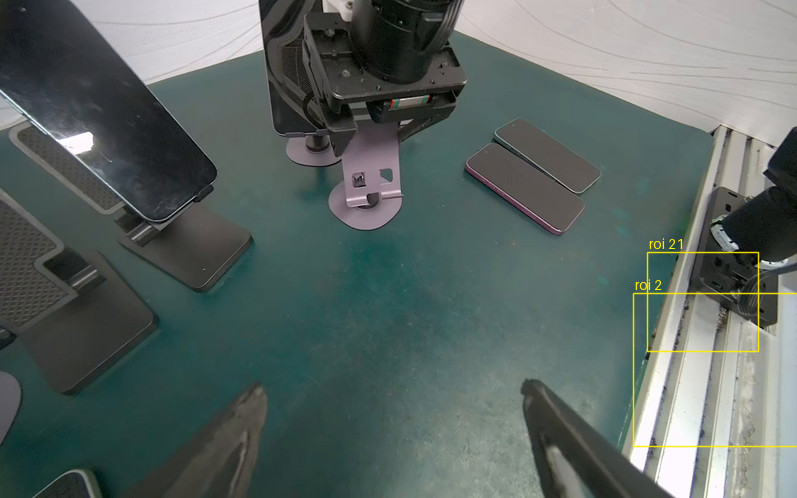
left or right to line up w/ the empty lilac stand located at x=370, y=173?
left
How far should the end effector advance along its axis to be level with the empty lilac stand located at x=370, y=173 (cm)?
21.0
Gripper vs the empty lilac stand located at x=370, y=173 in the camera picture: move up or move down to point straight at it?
up
